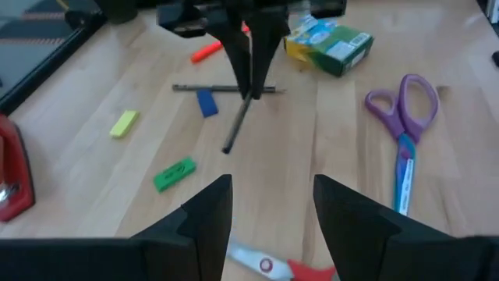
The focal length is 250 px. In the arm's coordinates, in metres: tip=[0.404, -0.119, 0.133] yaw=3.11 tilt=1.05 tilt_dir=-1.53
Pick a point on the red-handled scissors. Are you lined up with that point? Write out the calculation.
Red-handled scissors: pixel (279, 269)
Going straight down, the gripper lands at: (282, 265)
Gap right in the picture ≈ -0.003 m
Gap up in the picture ≈ -0.003 m
Picture right, in the arm's axes = (cos(yaw), sin(yaw)) = (cos(3.11), sin(3.11)) = (-1.000, 0.032)
Picture up, in the arm's axes = (-sin(yaw), cos(yaw)) = (-0.032, -1.000)
Move = gap right × picture right + gap up × picture up = -0.003 × (-1.000, 0.032) + (-0.003) × (-0.032, -1.000) = (0.003, 0.003) m
Goal = tip + move = (0.404, -0.119) + (0.003, 0.003) = (0.407, -0.116) m
Distance to move = √(0.003² + 0.003²) = 0.004 m
Lined up (within 0.02 m)? 0.004 < 0.02, so yes
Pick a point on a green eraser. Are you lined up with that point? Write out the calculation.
Green eraser: pixel (182, 168)
Going straight down, the gripper lands at: (282, 265)
Gap right in the picture ≈ -0.104 m
Gap up in the picture ≈ 0.104 m
Picture right, in the arm's axes = (cos(yaw), sin(yaw)) = (cos(3.11), sin(3.11)) = (-1.000, 0.032)
Picture up, in the arm's axes = (-sin(yaw), cos(yaw)) = (-0.032, -1.000)
Move = gap right × picture right + gap up × picture up = -0.104 × (-1.000, 0.032) + 0.104 × (-0.032, -1.000) = (0.101, -0.107) m
Goal = tip + move = (0.404, -0.119) + (0.101, -0.107) = (0.505, -0.226) m
Distance to move = √(0.101² + (-0.107)²) = 0.147 m
Lined up (within 0.02 m)? 0.147 ≥ 0.02, so no
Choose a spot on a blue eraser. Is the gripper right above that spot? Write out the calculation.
Blue eraser: pixel (205, 97)
Going straight down, the gripper lands at: (282, 265)
Gap right in the picture ≈ -0.091 m
Gap up in the picture ≈ 0.219 m
Picture right, in the arm's axes = (cos(yaw), sin(yaw)) = (cos(3.11), sin(3.11)) = (-1.000, 0.032)
Picture up, in the arm's axes = (-sin(yaw), cos(yaw)) = (-0.032, -1.000)
Move = gap right × picture right + gap up × picture up = -0.091 × (-1.000, 0.032) + 0.219 × (-0.032, -1.000) = (0.084, -0.222) m
Goal = tip + move = (0.404, -0.119) + (0.084, -0.222) = (0.488, -0.341) m
Distance to move = √(0.084² + (-0.222)²) = 0.237 m
Lined up (within 0.02 m)? 0.237 ≥ 0.02, so no
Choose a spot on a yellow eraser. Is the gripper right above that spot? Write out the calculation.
Yellow eraser: pixel (122, 127)
Going straight down, the gripper lands at: (282, 265)
Gap right in the picture ≈ -0.205 m
Gap up in the picture ≈ 0.179 m
Picture right, in the arm's axes = (cos(yaw), sin(yaw)) = (cos(3.11), sin(3.11)) = (-1.000, 0.032)
Picture up, in the arm's axes = (-sin(yaw), cos(yaw)) = (-0.032, -1.000)
Move = gap right × picture right + gap up × picture up = -0.205 × (-1.000, 0.032) + 0.179 × (-0.032, -1.000) = (0.199, -0.186) m
Goal = tip + move = (0.404, -0.119) + (0.199, -0.186) = (0.603, -0.305) m
Distance to move = √(0.199² + (-0.186)²) = 0.272 m
Lined up (within 0.02 m)? 0.272 ≥ 0.02, so no
